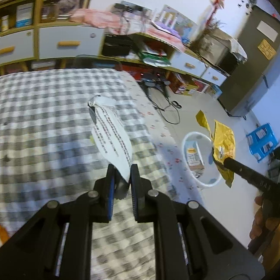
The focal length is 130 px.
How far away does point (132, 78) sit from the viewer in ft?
1.417

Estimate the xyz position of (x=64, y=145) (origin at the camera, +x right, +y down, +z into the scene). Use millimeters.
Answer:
(-139, 11, 218)

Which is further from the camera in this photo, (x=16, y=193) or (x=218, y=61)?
(x=218, y=61)

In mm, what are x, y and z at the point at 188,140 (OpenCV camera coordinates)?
(155, 1, 407)

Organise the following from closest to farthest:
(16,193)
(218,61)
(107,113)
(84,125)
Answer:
(107,113)
(16,193)
(84,125)
(218,61)

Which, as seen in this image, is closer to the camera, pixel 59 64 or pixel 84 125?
pixel 84 125

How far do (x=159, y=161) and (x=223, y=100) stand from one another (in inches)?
70.91

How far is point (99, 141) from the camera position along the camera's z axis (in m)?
0.090

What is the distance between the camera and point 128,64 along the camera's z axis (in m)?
0.855

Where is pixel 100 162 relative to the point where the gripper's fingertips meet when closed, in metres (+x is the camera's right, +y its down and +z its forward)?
(-0.054, 0.011, 0.101)

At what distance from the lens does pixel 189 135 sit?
0.393 meters

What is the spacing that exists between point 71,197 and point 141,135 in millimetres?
197

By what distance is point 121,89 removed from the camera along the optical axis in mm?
364

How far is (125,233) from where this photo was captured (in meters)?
0.180

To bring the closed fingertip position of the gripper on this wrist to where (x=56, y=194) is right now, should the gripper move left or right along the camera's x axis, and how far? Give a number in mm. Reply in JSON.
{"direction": "left", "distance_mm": 113}

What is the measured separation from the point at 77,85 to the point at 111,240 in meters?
0.363

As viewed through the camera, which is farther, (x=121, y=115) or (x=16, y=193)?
(x=121, y=115)

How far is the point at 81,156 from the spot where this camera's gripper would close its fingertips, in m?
0.126

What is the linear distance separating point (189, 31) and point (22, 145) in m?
1.444

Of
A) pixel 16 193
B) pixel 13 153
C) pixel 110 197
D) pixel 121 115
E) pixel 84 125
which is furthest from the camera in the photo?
pixel 121 115

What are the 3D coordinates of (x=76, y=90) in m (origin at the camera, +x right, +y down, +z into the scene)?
(-0.162, -0.128, 0.297)

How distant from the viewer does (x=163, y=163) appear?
0.290 meters

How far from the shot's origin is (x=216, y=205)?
674 mm

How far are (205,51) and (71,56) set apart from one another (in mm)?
1249

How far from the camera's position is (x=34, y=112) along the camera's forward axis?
218 mm

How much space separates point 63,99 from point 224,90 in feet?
6.354

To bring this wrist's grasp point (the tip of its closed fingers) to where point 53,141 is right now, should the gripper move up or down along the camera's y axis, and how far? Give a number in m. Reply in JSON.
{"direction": "up", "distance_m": 0.027}
